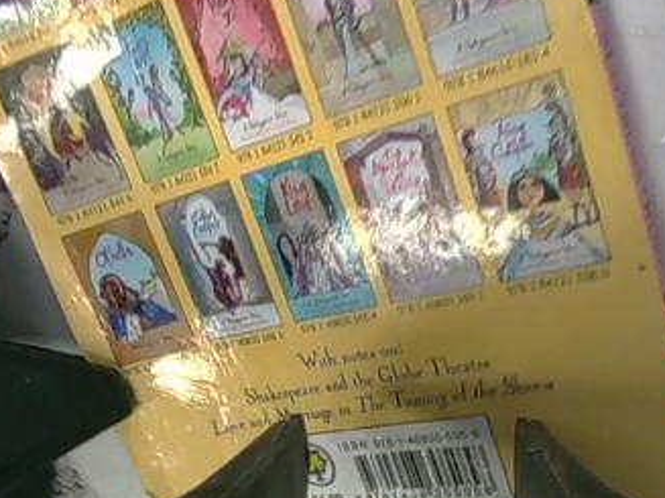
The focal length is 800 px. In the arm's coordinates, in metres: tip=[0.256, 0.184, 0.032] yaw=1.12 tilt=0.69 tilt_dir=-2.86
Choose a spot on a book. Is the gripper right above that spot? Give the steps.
Book: pixel (332, 145)
Where the gripper would land: (440, 410)
Offset right in the image ≈ -0.019 m
Offset up in the image ≈ 0.052 m
Image right, in the arm's axes = (cos(yaw), sin(yaw)) = (cos(1.12), sin(1.12)) = (0.436, 0.900)
Image up, in the arm's axes = (-sin(yaw), cos(yaw)) = (-0.900, 0.436)
Move = offset right · image right + offset up · image up = -0.019 · (0.436, 0.900) + 0.052 · (-0.900, 0.436) = (-0.055, 0.006) m
New position = tip + move = (0.256, 0.184) + (-0.055, 0.006) = (0.201, 0.190) m
Distance to move = √((-0.055)² + 0.006²) = 0.055 m
Lined up (within 0.02 m)? 0.055 ≥ 0.02, so no
